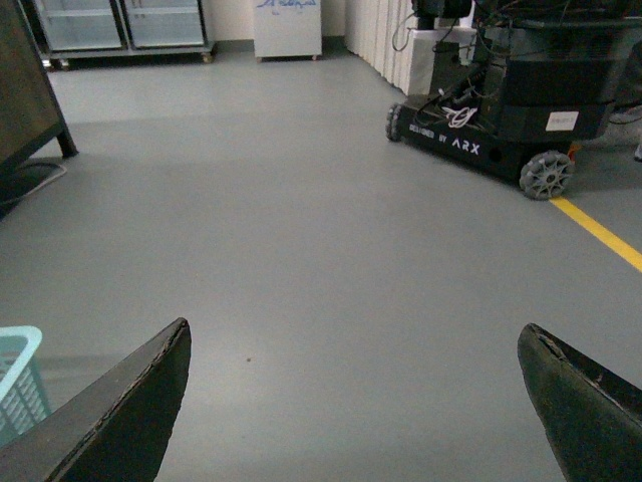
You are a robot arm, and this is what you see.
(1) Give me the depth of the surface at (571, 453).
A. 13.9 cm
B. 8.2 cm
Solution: B.
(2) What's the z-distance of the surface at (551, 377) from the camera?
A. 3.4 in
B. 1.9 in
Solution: A.
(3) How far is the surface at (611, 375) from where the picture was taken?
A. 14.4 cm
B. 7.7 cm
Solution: B.
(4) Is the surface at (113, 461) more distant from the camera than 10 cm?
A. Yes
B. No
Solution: B.
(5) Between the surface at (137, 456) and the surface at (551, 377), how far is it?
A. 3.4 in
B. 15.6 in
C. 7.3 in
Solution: A.
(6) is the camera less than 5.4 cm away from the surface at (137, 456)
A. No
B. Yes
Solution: A.
